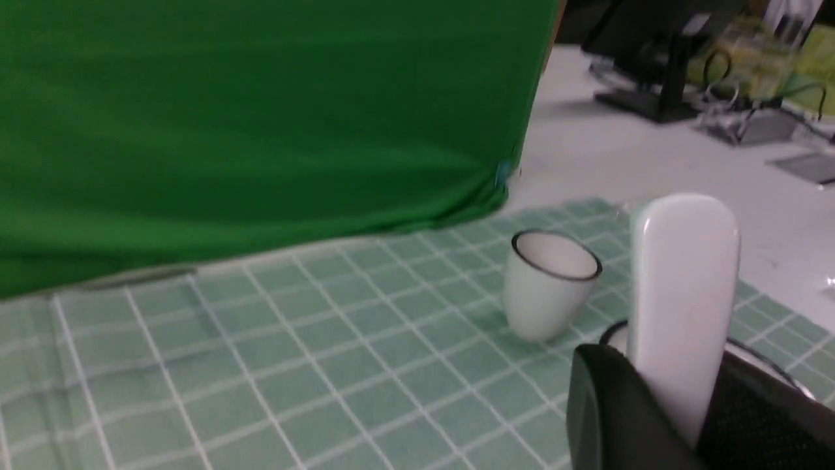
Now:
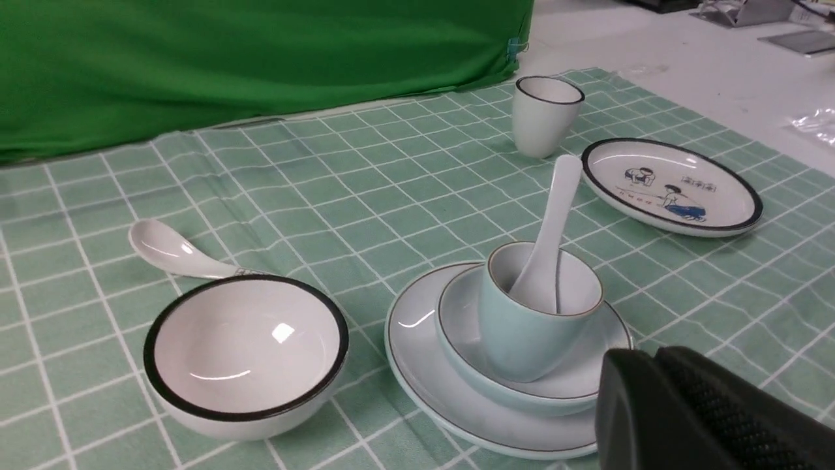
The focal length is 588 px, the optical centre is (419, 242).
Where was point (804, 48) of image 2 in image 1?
[815, 176]
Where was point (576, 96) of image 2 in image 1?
[591, 268]
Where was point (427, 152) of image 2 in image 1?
[388, 329]
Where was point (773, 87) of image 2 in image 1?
[796, 229]
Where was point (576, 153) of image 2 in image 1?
[589, 334]
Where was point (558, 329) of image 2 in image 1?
out of view
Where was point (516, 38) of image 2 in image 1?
[506, 161]
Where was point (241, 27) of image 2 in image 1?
[136, 153]
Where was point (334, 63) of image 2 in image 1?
[273, 197]
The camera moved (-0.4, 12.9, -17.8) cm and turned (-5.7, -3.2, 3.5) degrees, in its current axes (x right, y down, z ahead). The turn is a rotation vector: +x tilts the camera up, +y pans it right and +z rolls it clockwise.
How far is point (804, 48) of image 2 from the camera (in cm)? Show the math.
Same point in image 1: (815, 176)
Lens distortion: small
With the camera's turn undone = (815, 176) rotated by (5.7, 3.2, -3.5) degrees = (866, 85)
Shift in x = 866 − 804 = 62 px
Pixels from centre = 866 − 419 = 447 px
Depth = (focal length × move right − pixels from centre × move ahead) / shift = (588 × (-0.4) − 447 × (-17.8)) / 62 = (-235.2 − (-7956.6)) / 62 = 7721.4 / 62 = 124.5 cm
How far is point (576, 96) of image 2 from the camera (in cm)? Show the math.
Same point in image 1: (591, 268)
Lens distortion: small
With the camera's turn undone = (591, 268) rotated by (5.7, 3.2, -3.5) degrees = (627, 198)
Shift in y = 198 − 96 = 102 px
Pixels from centre = 198 − 242 = -44 px
Depth = (focal length × move down − pixels from centre × move ahead) / shift = (588 × 12.9 − (-44) × (-17.8)) / 102 = (7585.2 − 783.2) / 102 = 6802 / 102 = 66.7 cm
